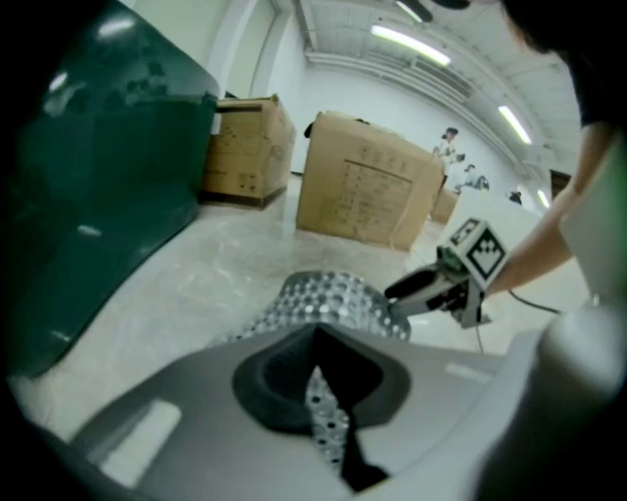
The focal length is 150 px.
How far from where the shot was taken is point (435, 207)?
7.474ft

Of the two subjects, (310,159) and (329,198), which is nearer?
(310,159)

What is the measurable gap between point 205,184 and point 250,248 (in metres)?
0.534

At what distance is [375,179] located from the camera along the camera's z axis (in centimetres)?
48.9

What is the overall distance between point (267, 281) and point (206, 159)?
0.706 m

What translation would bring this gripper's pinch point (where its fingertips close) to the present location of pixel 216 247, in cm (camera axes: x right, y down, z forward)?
(-31.2, -6.8, 29.4)

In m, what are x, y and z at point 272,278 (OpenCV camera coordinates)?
(-0.104, 0.066, 0.353)

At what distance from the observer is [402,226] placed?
58.5 centimetres

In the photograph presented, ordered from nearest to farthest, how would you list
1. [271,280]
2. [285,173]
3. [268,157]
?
[271,280]
[268,157]
[285,173]

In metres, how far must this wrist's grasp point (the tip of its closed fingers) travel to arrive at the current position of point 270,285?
0.250

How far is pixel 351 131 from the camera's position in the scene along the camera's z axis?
407mm

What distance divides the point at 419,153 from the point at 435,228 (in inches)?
61.61

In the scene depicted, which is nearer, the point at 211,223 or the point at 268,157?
the point at 211,223

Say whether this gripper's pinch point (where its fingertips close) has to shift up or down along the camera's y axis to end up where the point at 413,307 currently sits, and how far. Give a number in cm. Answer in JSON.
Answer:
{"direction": "down", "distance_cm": 3.0}

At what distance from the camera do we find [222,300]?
0.872 feet

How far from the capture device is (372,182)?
0.496 m

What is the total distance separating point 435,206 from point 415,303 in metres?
3.104

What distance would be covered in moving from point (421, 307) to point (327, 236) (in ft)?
1.535

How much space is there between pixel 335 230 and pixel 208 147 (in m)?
0.728

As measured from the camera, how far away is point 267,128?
503 mm

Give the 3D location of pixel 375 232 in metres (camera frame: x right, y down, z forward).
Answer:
(0.260, -0.083, 0.609)

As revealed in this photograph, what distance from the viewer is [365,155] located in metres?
0.446

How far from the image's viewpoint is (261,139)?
527 millimetres

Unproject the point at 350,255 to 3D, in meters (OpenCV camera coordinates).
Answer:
(0.125, 0.015, 0.522)

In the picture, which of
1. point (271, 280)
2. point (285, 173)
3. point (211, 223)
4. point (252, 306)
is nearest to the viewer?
point (252, 306)

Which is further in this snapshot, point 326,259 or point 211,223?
point 211,223

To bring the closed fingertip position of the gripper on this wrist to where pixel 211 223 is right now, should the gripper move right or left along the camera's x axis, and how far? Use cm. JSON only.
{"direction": "left", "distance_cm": 42.3}
